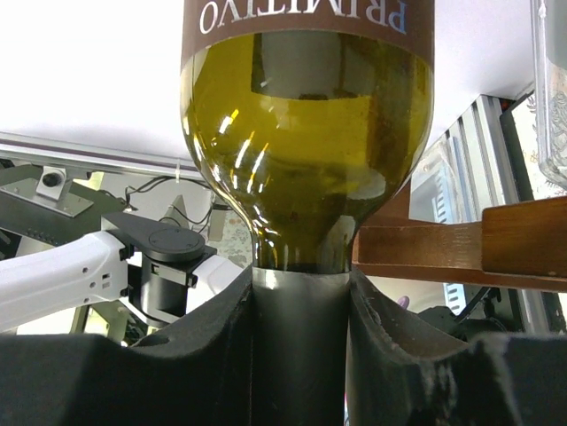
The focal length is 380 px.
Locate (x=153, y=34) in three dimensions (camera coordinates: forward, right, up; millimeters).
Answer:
(429, -142, 196)

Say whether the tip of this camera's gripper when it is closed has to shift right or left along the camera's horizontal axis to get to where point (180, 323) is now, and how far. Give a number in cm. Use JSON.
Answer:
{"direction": "left", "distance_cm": 3.0}

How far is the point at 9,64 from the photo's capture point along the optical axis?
0.480 metres

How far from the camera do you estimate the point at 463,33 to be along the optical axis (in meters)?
0.404

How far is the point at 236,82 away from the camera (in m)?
0.091

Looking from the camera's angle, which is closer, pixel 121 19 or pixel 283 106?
pixel 283 106

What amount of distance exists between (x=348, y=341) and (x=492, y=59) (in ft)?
1.457

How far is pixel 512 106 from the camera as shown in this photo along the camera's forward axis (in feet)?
1.440

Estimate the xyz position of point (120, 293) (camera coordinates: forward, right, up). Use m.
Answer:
(0.416, -0.174, -0.086)

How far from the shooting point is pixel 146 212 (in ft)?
2.577

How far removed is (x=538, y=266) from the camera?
0.227 ft

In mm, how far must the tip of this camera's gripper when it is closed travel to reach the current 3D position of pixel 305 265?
46

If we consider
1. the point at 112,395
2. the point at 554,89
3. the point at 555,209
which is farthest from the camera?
the point at 554,89

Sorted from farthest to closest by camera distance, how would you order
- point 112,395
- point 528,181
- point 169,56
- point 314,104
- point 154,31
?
point 169,56 > point 154,31 > point 528,181 > point 314,104 > point 112,395

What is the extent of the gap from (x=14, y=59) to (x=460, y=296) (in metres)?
0.608

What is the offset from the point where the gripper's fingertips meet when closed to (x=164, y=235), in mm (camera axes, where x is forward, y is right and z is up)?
(261, -132, -4)

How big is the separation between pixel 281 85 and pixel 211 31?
0.024 metres

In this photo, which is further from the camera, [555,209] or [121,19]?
[121,19]

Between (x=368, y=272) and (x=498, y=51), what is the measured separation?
1.233 feet

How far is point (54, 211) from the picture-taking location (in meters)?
0.645

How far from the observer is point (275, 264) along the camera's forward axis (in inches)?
4.16

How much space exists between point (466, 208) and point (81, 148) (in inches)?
23.29

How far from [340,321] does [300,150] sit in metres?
0.049

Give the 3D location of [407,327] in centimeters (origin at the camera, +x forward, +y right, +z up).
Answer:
(7.8, 2.6, -2.4)

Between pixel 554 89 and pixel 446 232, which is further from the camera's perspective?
pixel 554 89

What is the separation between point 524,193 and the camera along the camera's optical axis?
399 mm

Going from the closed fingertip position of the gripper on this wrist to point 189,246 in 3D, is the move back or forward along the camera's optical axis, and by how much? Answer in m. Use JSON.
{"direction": "forward", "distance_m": 0.247}
